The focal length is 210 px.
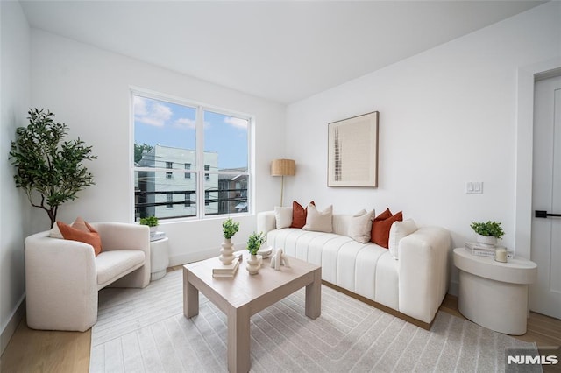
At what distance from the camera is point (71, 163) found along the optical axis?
2035mm

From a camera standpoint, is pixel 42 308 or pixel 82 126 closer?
pixel 42 308

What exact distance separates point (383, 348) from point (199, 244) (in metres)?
2.62

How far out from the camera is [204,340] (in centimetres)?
157

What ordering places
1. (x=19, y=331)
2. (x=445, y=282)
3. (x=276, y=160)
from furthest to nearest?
(x=276, y=160)
(x=445, y=282)
(x=19, y=331)

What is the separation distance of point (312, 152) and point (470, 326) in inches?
114

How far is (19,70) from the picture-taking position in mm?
1894

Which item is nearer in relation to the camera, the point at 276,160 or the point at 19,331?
the point at 19,331

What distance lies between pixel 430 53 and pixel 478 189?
1.62 m

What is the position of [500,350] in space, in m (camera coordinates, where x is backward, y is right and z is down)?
(-1.48, 1.55, 1.16)

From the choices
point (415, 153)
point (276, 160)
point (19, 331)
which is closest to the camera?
point (19, 331)

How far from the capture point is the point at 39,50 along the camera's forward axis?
2.18 meters

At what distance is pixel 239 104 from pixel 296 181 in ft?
5.68

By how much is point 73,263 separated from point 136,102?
217 centimetres

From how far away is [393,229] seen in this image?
6.72ft

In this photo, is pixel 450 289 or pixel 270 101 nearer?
pixel 450 289

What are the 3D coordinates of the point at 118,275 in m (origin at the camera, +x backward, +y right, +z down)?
(-1.95, -1.50, 0.83)

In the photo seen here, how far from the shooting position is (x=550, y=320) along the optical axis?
1.83 m

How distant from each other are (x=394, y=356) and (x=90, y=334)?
2253 mm

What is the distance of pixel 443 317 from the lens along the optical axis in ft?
6.16

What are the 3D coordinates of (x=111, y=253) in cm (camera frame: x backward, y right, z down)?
(-215, -173, 69)

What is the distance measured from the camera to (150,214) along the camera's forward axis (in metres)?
2.93

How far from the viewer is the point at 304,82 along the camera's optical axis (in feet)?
10.9
